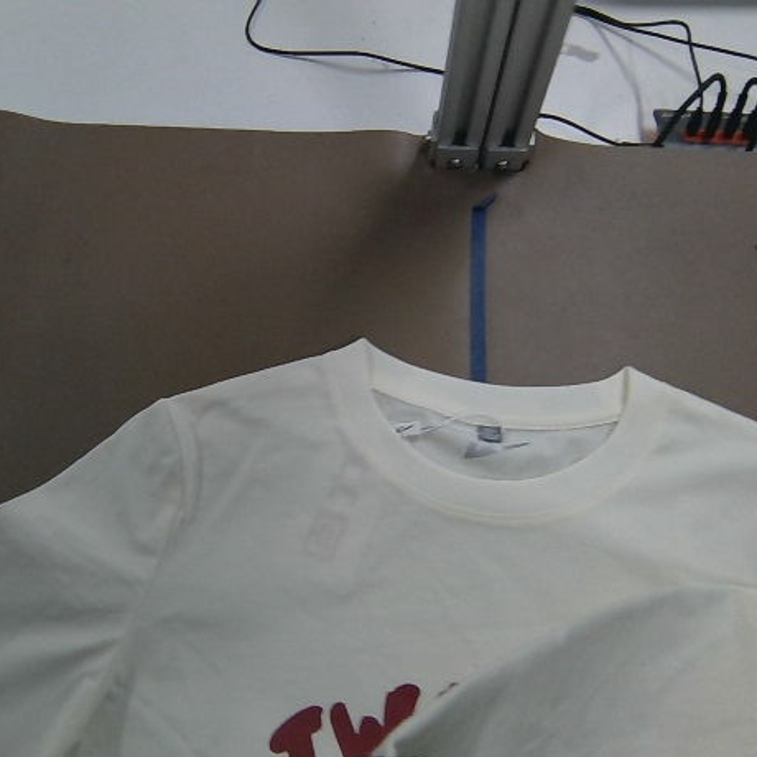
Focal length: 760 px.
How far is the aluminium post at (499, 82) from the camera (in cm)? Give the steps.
Real span ~ 6.6 cm
Edge pixels: (442, 71), (547, 92)
Span in pixels = sqrt((547 - 442)**2 + (92 - 71)**2) = 107 px
Distance from the camera = focal length * real span / span in pixels = 760 * 6.6 / 107 = 46.9 cm
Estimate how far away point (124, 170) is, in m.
0.544
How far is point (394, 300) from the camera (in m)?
0.499
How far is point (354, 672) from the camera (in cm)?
41.1
